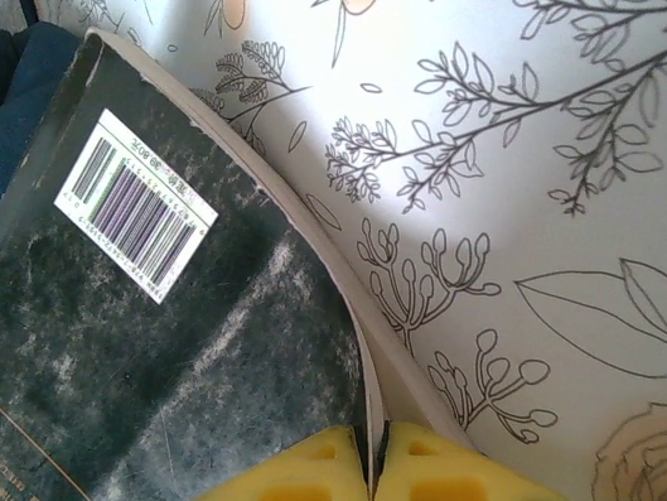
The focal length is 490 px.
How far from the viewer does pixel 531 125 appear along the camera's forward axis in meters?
0.070

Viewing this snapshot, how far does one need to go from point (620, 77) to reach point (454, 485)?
0.059 metres

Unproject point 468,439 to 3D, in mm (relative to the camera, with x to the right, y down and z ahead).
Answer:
(27, 38, 96)

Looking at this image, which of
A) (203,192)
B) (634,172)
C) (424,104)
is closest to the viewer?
(634,172)

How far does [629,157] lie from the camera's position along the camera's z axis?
0.060m

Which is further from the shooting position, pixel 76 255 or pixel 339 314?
pixel 76 255

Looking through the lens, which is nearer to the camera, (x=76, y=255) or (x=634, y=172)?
(x=634, y=172)

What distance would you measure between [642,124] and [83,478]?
6.19 inches

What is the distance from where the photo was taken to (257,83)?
125 mm

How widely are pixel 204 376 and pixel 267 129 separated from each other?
63mm

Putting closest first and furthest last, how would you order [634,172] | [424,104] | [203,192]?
[634,172] < [424,104] < [203,192]

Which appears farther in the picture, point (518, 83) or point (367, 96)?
point (367, 96)

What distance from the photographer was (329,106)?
0.345 feet

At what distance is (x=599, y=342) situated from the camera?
0.228 feet

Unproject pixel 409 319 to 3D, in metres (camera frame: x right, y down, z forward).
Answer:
(0.016, 0.014, 0.102)

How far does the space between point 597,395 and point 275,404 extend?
6.7 cm

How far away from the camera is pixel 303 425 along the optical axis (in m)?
0.108

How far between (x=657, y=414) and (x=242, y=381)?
8.3 centimetres

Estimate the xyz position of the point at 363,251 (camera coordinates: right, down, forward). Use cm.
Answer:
(0.7, 0.0, 10.8)

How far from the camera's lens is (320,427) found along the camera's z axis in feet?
0.347

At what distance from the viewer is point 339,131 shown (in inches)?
4.12

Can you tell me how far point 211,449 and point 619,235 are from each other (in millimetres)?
102

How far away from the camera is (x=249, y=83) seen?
0.421 ft
